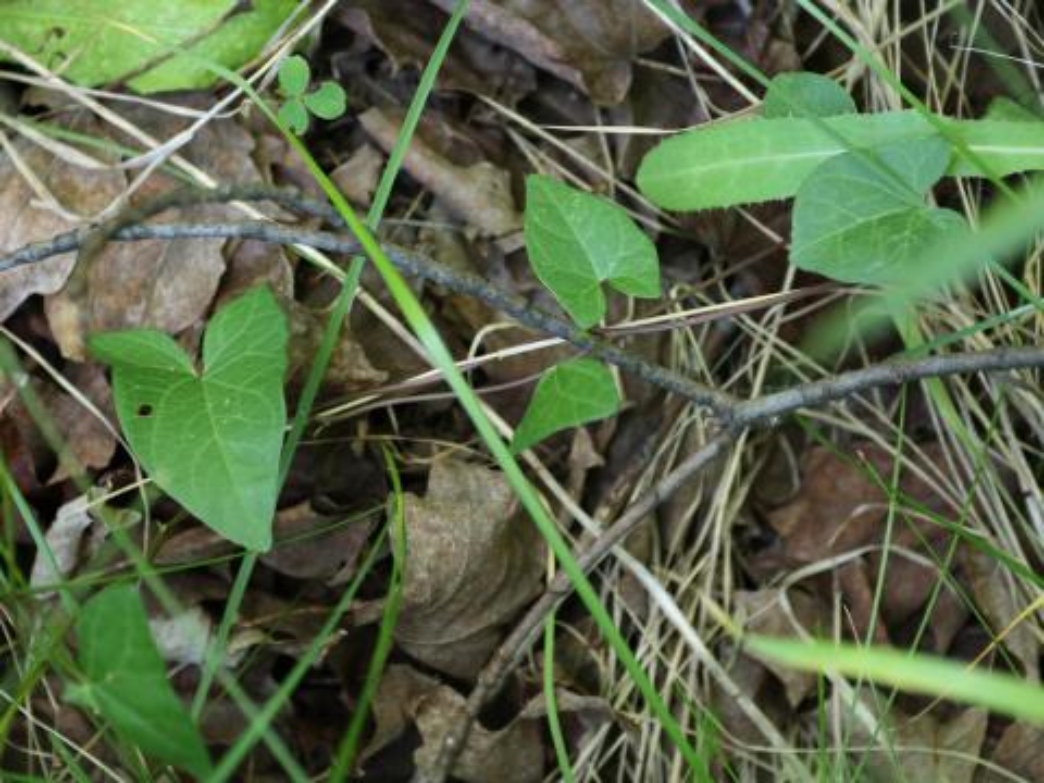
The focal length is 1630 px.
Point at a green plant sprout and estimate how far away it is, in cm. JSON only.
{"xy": [209, 414], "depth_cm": 29.5}
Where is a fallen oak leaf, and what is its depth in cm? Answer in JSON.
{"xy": [464, 566], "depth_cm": 33.3}
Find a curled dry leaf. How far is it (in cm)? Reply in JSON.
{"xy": [157, 262], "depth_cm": 34.3}
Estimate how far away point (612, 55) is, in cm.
36.1
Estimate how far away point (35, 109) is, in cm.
35.5
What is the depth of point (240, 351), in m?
0.30
